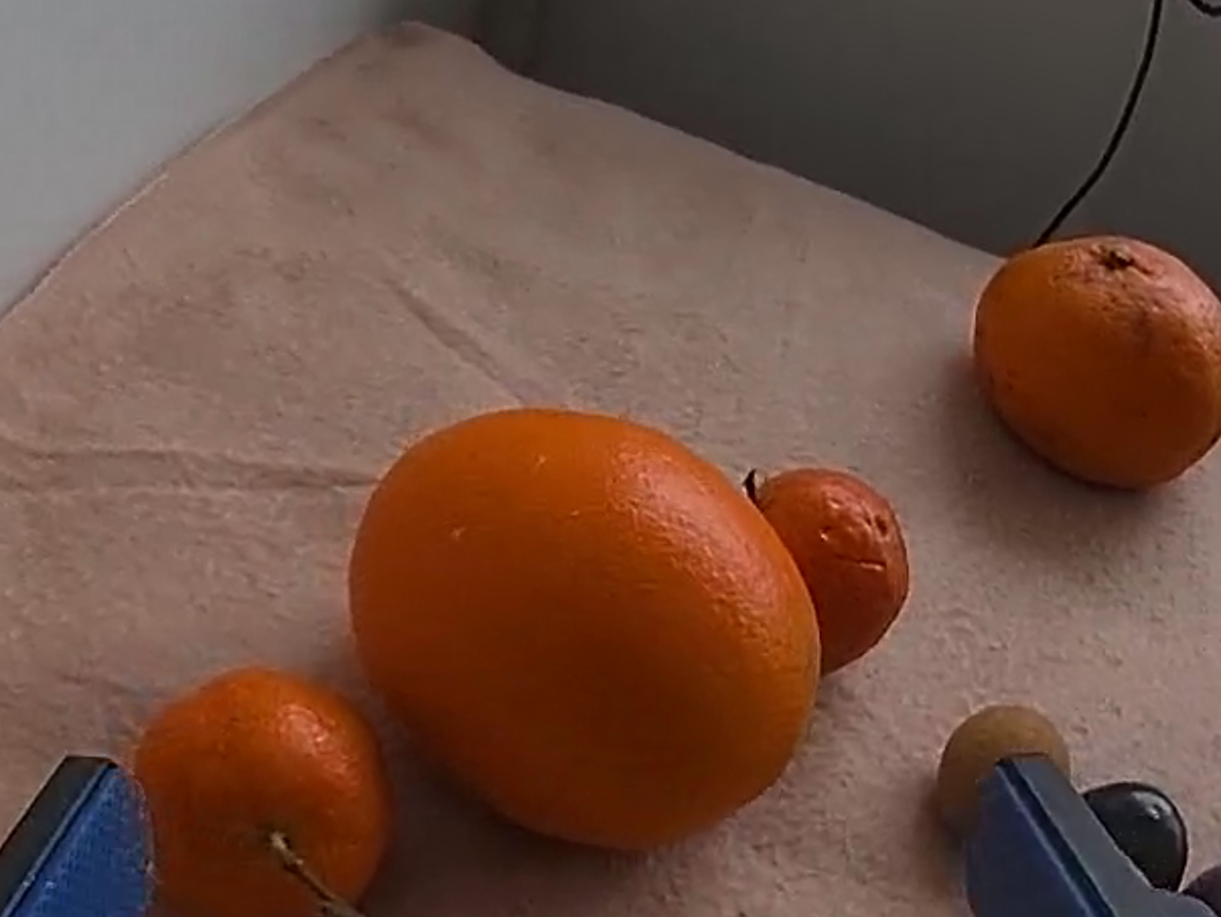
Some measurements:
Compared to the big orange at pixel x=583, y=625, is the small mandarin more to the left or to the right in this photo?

Left.

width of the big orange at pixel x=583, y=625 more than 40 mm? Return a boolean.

True

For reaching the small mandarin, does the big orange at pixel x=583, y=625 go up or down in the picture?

Down.

